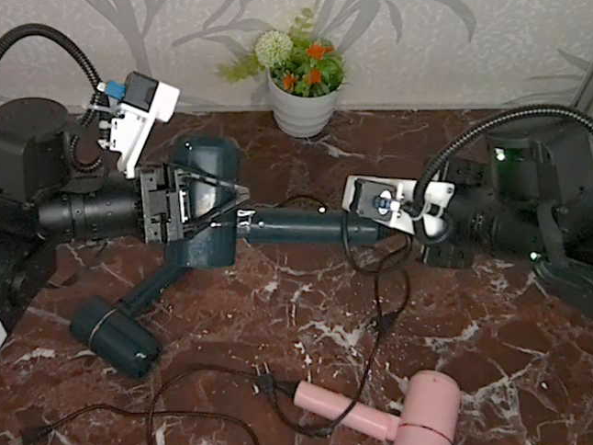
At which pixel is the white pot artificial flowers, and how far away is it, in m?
(305, 74), 1.077 m
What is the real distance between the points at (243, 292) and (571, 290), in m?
0.582
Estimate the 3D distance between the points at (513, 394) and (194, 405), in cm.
42.6
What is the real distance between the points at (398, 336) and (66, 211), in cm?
58.0
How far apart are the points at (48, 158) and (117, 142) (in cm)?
8.7
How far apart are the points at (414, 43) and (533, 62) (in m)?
0.223
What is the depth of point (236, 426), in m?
0.873
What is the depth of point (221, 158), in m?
0.611
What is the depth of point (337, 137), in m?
1.196
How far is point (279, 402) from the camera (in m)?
0.888
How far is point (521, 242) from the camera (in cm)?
52.6
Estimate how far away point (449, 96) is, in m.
1.240
